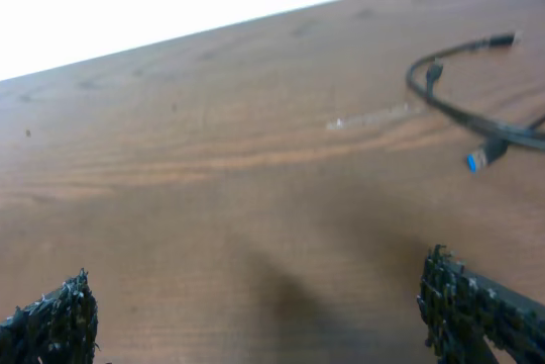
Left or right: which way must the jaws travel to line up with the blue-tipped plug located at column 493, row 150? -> right
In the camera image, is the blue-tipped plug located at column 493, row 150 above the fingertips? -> yes
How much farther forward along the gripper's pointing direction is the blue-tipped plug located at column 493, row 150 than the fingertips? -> 15.5 centimeters
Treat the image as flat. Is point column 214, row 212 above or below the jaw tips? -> above
